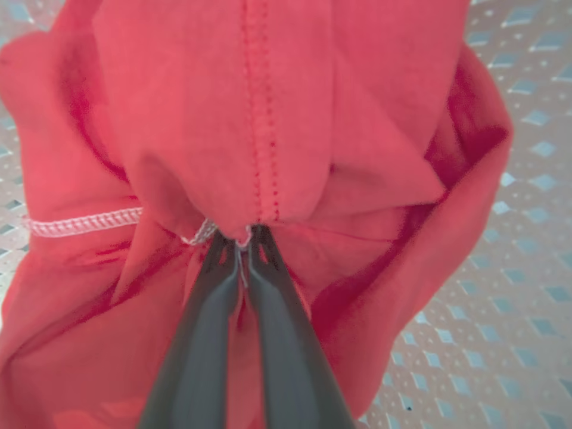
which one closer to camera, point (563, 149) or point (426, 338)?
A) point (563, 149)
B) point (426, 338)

A) point (563, 149)

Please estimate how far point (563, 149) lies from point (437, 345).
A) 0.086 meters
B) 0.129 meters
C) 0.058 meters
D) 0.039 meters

A) 0.086 meters

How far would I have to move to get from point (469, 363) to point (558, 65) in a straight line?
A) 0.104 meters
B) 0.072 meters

A) 0.104 meters

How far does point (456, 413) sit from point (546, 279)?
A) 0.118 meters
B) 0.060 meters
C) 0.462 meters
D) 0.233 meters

B) 0.060 meters

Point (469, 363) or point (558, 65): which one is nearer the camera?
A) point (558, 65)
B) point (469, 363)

A) point (558, 65)

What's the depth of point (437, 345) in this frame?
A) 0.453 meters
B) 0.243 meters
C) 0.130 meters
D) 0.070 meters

C) 0.130 meters

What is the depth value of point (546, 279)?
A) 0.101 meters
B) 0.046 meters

A) 0.101 meters

